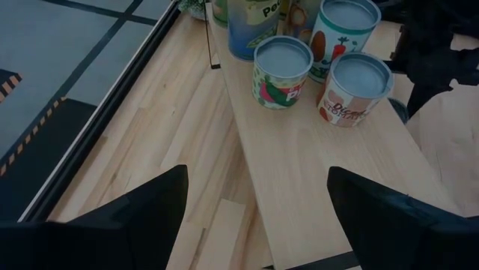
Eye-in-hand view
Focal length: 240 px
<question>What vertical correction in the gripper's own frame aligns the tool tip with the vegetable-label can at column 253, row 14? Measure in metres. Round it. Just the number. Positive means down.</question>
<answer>-0.09</answer>
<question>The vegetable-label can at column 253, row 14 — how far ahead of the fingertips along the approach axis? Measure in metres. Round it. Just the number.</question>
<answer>0.20</answer>
